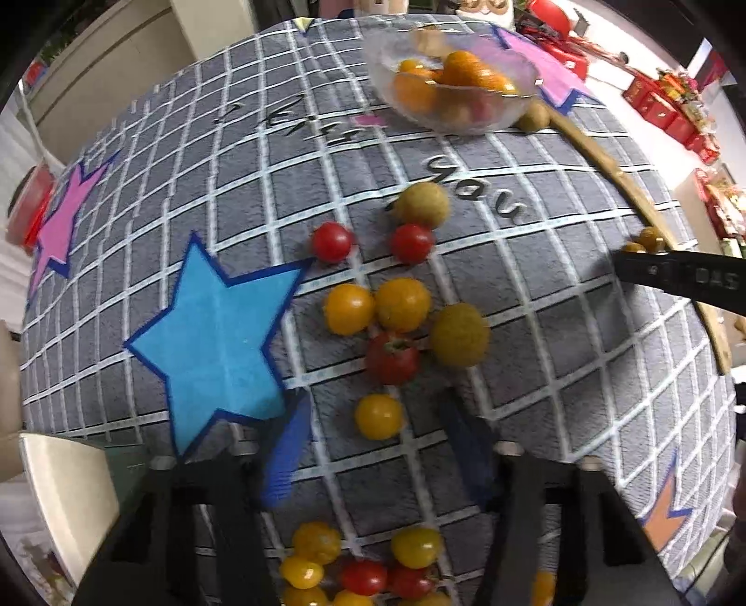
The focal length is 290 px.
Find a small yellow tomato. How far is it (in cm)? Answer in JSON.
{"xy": [379, 416], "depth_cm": 10.8}
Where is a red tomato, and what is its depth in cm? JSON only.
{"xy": [392, 358], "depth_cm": 10.8}
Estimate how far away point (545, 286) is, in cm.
13.5
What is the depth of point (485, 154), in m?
0.16
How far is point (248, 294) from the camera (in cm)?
13.8
